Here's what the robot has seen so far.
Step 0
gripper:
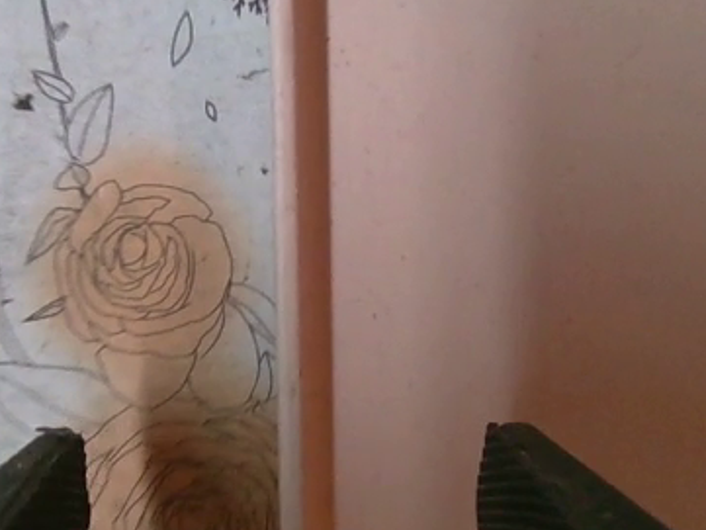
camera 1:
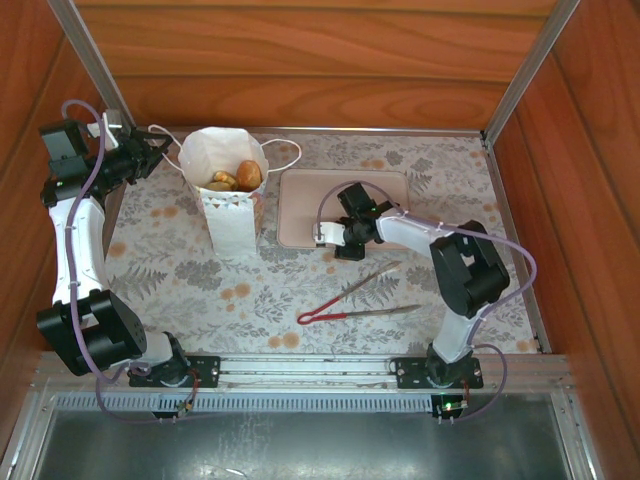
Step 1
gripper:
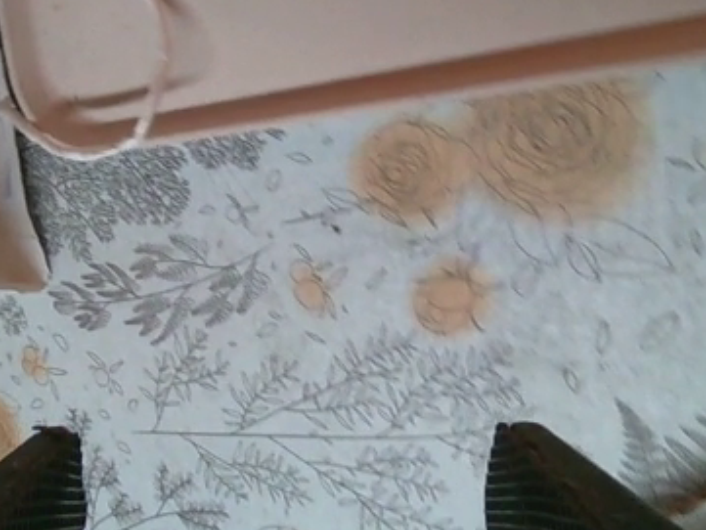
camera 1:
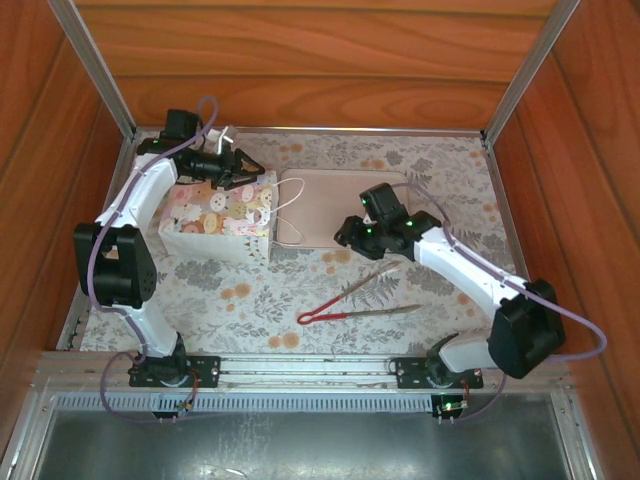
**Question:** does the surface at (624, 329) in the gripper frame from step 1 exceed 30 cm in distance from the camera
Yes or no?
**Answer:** No

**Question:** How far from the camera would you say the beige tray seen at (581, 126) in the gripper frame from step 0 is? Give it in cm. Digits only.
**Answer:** 12.4

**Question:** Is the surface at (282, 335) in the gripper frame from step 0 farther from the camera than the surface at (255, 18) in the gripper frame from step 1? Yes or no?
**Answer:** No

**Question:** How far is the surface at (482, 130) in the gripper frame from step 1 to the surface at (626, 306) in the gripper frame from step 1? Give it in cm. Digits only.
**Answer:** 5.8

